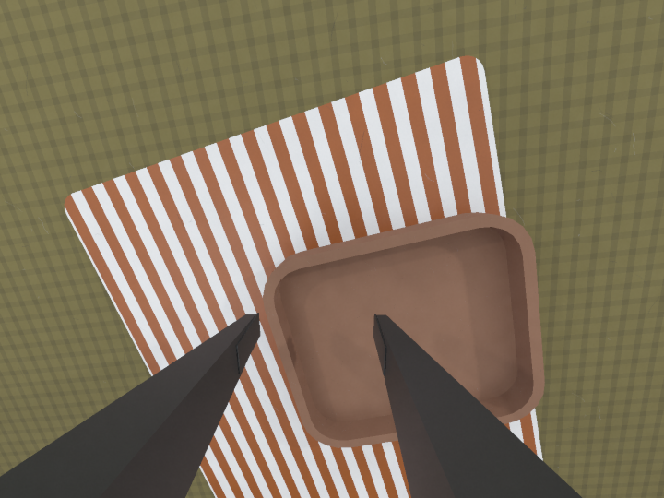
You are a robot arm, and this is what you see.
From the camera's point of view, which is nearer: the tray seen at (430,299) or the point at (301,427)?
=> The tray seen at (430,299).
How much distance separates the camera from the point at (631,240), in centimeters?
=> 14.6 cm.
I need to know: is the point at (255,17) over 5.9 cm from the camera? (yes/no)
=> Yes.
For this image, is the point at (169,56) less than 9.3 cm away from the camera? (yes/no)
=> No.
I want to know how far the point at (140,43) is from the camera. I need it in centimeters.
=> 13.5 cm.
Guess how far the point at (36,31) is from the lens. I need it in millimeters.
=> 136 mm.
